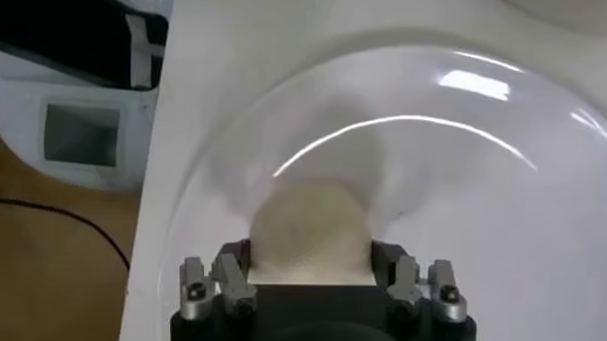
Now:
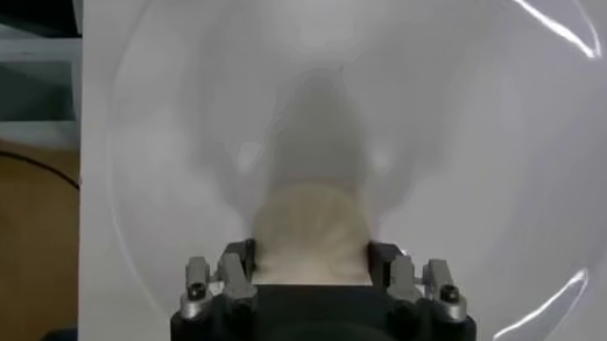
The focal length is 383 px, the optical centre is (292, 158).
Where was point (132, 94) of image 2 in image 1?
[193, 217]
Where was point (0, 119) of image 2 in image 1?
[47, 156]
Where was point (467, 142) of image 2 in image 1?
[524, 299]
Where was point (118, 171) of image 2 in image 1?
[168, 288]
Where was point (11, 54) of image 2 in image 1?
[67, 98]
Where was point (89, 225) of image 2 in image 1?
[131, 332]
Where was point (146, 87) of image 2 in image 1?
[207, 211]
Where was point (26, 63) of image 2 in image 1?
[79, 108]
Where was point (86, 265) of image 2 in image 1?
out of view
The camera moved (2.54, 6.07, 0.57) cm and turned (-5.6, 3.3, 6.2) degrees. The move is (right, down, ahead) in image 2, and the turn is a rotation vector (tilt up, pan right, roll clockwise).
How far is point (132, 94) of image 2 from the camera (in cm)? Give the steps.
Same point in image 1: (193, 217)
Lens distortion: small
With the camera's turn undone = (193, 217) rotated by (5.6, -3.3, -6.2) degrees = (175, 191)
Parallax in y = 191 − 94 = 97 px
Pixels from centre = 191 − 158 = 33 px
Depth = (focal length × move down − pixels from centre × move ahead) / parallax = (383 × 6.07 − 33 × 0.57) / 97 = (2324.81 − 18.81) / 97 = 2306 / 97 = 23.8 cm
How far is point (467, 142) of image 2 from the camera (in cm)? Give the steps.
Same point in image 1: (524, 299)
Lens distortion: small
With the camera's turn undone = (524, 299) rotated by (5.6, -3.3, -6.2) degrees = (500, 231)
Parallax in y = 231 − 142 = 89 px
Pixels from centre = 231 − 158 = 73 px
Depth = (focal length × move down − pixels from centre × move ahead) / parallax = (383 × 6.07 − 73 × 0.57) / 89 = (2324.81 − 41.61) / 89 = 2283.2 / 89 = 25.7 cm
